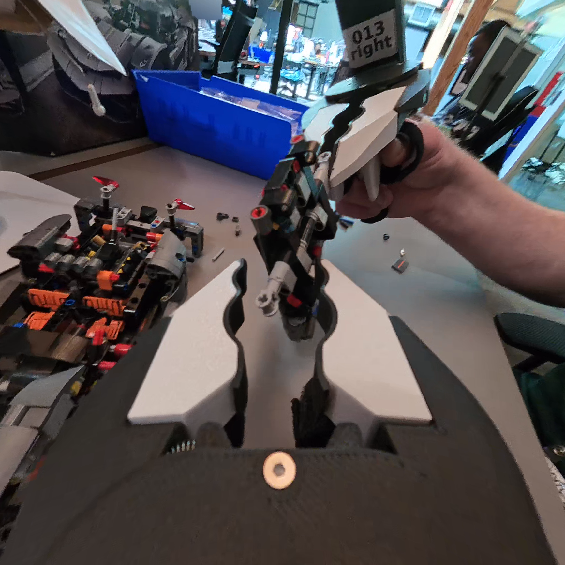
the grey table located at (408, 280) camera distance (cm) = 34.8
closest to lens, the surface at (442, 118) or the surface at (332, 108) = surface at (332, 108)
the surface at (153, 366)/the surface at (556, 189) farther from lens = surface at (556, 189)
